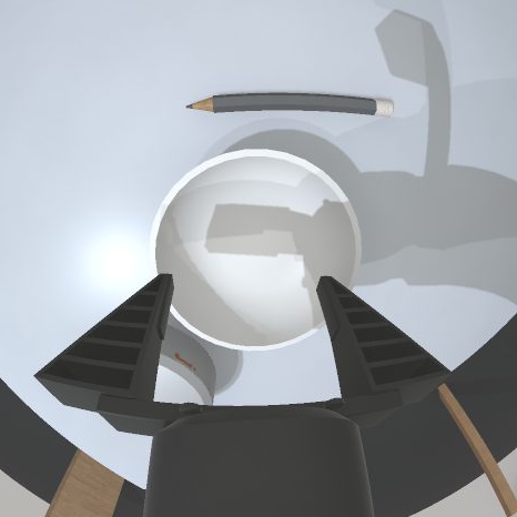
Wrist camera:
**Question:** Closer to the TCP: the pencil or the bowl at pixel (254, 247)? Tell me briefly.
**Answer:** It would be the bowl.

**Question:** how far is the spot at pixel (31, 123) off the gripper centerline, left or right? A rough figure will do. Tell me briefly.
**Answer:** Something like 13 centimetres to the left.

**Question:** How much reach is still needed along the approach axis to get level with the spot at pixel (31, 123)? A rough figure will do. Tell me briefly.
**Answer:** Close to 6 centimetres.

